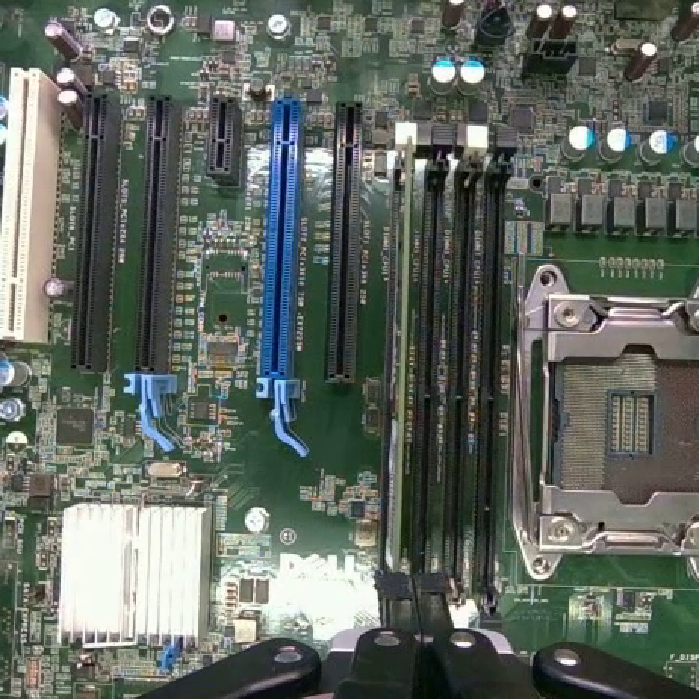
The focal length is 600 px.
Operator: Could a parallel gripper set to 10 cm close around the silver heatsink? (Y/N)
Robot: Y.
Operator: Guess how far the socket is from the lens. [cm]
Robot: Roughly 19.5 cm.
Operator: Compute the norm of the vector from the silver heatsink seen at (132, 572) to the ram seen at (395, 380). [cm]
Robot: Roughly 10.2 cm.
